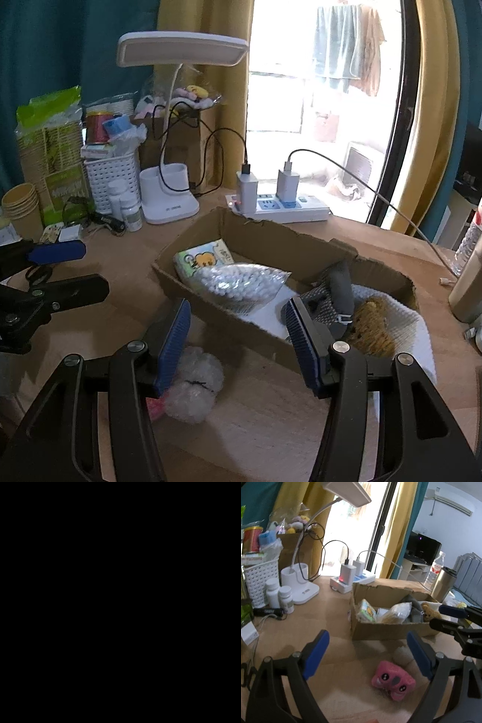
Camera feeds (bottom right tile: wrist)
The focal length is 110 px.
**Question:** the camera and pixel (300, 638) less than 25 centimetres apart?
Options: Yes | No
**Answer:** Yes

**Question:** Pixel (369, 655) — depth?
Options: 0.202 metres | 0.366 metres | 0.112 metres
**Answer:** 0.202 metres

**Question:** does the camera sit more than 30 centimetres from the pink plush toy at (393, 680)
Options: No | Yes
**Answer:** No

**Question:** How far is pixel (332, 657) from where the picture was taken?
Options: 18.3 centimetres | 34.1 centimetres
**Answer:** 18.3 centimetres

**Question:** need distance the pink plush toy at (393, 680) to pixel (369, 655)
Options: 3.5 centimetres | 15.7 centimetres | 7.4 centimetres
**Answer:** 7.4 centimetres

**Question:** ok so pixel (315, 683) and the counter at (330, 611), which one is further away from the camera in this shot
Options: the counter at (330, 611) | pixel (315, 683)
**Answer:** the counter at (330, 611)

